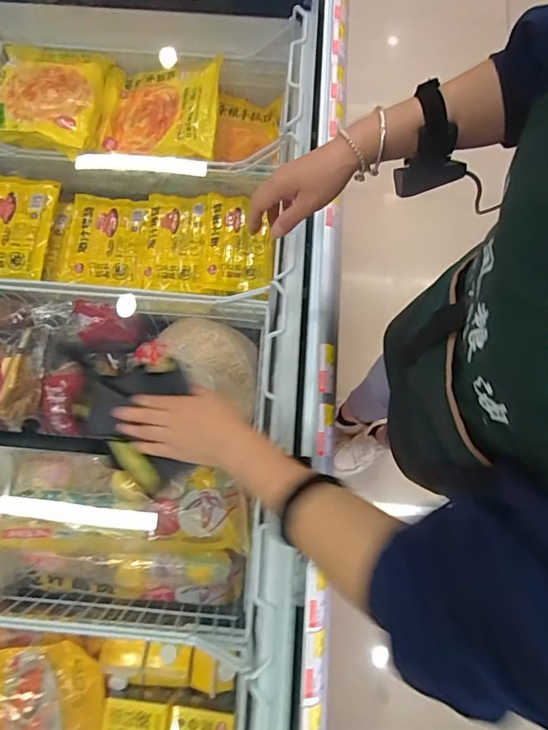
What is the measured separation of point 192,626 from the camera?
75.6 cm

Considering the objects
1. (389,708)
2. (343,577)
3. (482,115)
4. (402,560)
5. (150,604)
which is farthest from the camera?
(389,708)

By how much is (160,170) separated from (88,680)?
940 mm

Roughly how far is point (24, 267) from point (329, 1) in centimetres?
76.0

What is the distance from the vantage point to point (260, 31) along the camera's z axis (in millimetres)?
874

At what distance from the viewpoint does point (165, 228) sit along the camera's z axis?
3.049 feet

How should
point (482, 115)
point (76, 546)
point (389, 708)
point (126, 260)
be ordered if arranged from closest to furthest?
point (482, 115) → point (76, 546) → point (126, 260) → point (389, 708)

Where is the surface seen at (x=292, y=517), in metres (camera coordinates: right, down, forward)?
(0.016, 0.140, 0.434)

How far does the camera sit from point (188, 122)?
88.6cm

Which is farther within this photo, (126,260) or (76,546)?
(126,260)

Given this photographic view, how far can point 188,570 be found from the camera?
2.504ft

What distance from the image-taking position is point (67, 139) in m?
0.837

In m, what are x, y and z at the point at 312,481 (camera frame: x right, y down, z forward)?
(0.037, 0.112, 0.453)

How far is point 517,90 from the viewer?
41.2 centimetres

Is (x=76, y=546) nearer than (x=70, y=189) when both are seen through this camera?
Yes

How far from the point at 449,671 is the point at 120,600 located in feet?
2.153

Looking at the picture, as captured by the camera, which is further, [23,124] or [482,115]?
[23,124]

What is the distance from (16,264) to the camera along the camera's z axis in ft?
2.749

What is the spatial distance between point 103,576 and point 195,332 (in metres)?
0.443

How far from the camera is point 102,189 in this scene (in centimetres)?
98.6

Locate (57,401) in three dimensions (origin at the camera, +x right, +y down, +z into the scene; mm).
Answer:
(-401, 67, 829)

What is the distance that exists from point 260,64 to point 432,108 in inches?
25.98

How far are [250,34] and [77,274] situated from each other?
1.955ft
